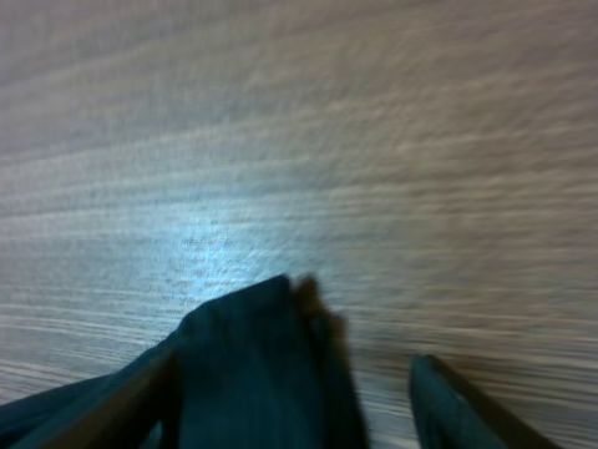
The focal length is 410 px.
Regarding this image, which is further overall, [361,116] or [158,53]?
[158,53]

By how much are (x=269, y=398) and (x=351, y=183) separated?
68 millimetres

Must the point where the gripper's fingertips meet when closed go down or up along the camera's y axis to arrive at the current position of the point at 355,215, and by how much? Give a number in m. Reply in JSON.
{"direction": "up", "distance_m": 0.037}

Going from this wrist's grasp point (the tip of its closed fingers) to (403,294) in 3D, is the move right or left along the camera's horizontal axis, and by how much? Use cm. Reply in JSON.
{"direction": "right", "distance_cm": 2.7}

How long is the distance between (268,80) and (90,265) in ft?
0.338

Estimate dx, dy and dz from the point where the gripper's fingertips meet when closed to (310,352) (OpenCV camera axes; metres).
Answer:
(0.002, 0.002, 0.021)

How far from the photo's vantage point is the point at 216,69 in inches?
5.85

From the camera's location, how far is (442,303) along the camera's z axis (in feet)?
0.341

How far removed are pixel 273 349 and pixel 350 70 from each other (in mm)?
88

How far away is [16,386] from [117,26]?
162 mm

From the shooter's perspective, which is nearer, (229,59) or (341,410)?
(341,410)

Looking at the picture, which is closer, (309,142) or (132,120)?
(309,142)

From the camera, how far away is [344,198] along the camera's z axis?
0.392 ft

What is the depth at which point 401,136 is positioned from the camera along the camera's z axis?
0.375 feet

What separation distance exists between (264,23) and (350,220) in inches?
3.08

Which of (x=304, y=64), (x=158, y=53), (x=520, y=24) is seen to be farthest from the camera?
(x=158, y=53)

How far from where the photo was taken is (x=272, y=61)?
0.452 ft

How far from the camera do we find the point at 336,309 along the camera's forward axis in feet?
0.382

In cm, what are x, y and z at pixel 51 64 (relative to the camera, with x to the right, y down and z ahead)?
(-12.0, -7.8, 19.6)

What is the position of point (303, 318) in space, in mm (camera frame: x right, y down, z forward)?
(1, 28, 120)

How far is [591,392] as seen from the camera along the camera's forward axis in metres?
0.088

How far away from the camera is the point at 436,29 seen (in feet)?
0.374

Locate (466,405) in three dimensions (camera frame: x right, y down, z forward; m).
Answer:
(0.028, 0.030, 0.066)

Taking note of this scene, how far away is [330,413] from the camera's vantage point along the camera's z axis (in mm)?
111

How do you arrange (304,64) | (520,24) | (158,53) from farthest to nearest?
(158,53) > (304,64) > (520,24)

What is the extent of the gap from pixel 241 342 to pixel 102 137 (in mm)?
108

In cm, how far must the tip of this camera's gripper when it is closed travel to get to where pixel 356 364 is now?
2.3
